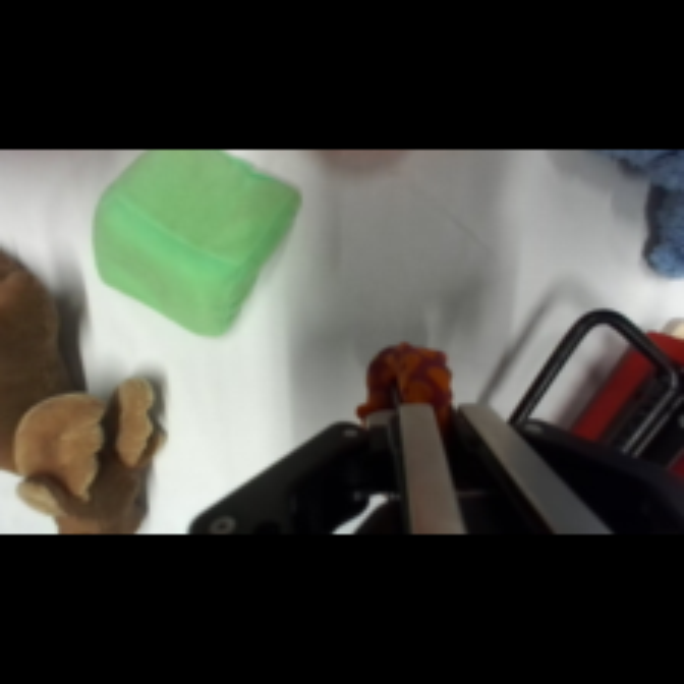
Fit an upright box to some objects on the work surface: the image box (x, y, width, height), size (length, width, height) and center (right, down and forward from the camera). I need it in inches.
1. green fabric cube: [95, 150, 207, 186], [3.8, 2.9, 2.0], [-3.0, -2.2, 7.8] in

